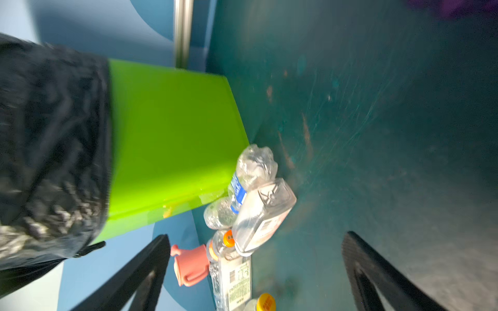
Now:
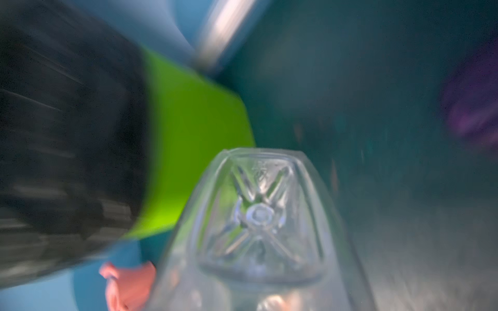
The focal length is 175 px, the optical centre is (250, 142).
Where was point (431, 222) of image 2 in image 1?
[421, 165]
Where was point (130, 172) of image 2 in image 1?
[87, 164]
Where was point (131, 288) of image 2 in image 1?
[191, 264]
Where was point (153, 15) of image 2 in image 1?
[130, 28]
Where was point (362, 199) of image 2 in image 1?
[337, 153]
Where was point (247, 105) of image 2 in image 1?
[230, 81]
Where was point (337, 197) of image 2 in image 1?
[312, 157]
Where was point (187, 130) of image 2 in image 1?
[151, 120]
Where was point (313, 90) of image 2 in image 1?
[274, 38]
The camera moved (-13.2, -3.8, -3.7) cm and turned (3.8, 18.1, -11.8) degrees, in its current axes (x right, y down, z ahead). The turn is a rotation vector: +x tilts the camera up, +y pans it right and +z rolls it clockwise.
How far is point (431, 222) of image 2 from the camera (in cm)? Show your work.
Same point in image 1: (421, 165)
Lens distortion: small
With the camera's turn undone = (421, 165) rotated by (-3.8, -18.1, 11.8) degrees = (331, 194)
Parallax in x = 331 - 431 = -100 px
Pixels from centre = 331 - 250 = 81 px
Depth = (focal length * move right - pixels from centre * move ahead) / parallax = (175 * (-13.2) - 81 * (-3.7)) / (-100) = (-2310 - (-299.7)) / (-100) = -2010.3 / (-100) = 20.1 cm
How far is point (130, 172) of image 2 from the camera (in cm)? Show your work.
Same point in image 1: (87, 164)
Lens distortion: small
With the camera's turn undone = (87, 164) rotated by (-3.8, -18.1, 11.8) degrees = (-72, 131)
Parallax in x = -72 - 130 = -202 px
Pixels from centre = -72 - 250 = -322 px
Depth = (focal length * move right - pixels from centre * move ahead) / parallax = (175 * (-13.2) - (-322) * (-3.7)) / (-202) = (-2310 - 1191.4) / (-202) = -3501.4 / (-202) = 17.3 cm
